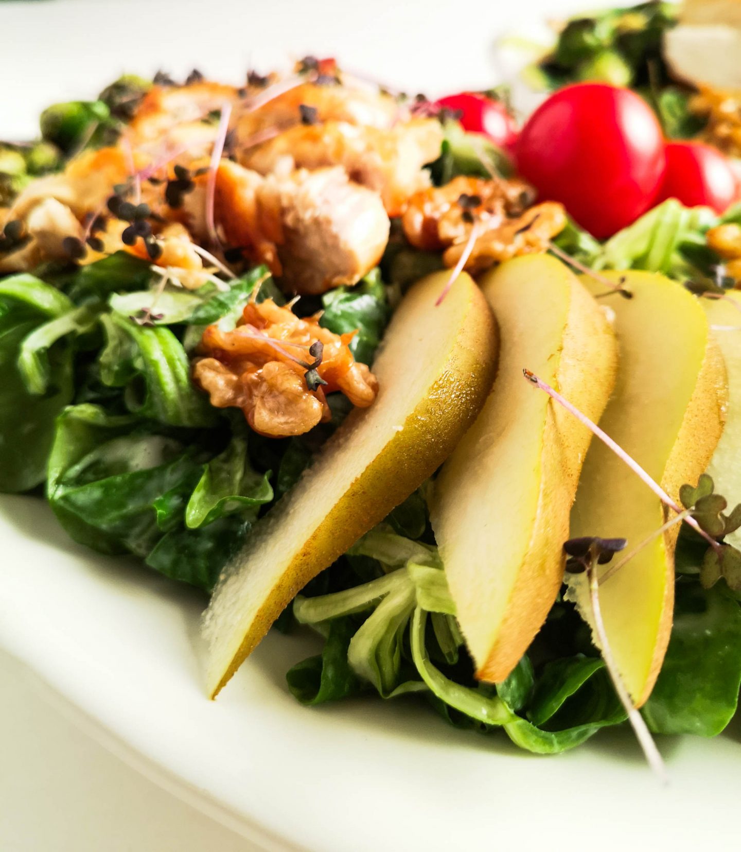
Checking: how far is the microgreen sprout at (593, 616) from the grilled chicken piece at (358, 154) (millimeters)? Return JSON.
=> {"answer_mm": 105}
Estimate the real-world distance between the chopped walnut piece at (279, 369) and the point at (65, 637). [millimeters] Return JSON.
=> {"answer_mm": 54}
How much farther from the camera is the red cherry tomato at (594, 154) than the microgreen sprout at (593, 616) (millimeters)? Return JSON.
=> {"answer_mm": 96}
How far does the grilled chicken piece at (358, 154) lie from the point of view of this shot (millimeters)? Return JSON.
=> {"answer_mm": 235}
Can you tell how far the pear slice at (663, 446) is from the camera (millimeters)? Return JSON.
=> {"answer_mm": 188}
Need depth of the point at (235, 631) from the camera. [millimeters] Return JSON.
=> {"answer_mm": 184}
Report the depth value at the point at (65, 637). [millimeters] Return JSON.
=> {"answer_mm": 180}
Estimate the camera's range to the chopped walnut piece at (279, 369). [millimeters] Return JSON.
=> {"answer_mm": 200}
